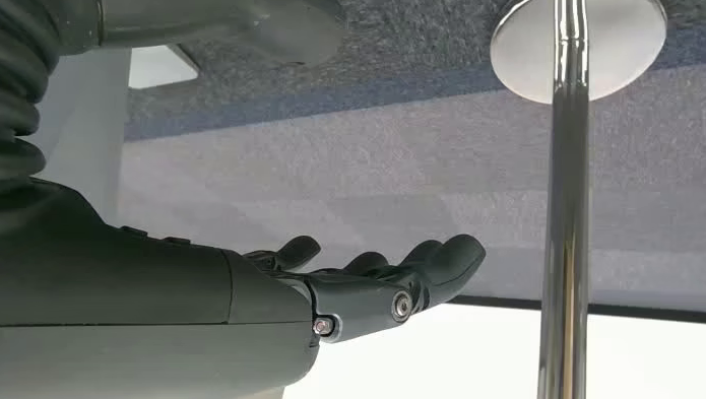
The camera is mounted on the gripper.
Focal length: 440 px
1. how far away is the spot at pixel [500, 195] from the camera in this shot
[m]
1.295 metres.
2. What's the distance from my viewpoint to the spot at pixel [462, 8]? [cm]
79.6 centimetres.
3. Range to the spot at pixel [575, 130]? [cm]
63.2 centimetres.
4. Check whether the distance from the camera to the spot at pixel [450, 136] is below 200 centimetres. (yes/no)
Yes.
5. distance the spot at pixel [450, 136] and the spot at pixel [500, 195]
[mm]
302 millimetres.
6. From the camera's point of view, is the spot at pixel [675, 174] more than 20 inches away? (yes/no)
Yes.
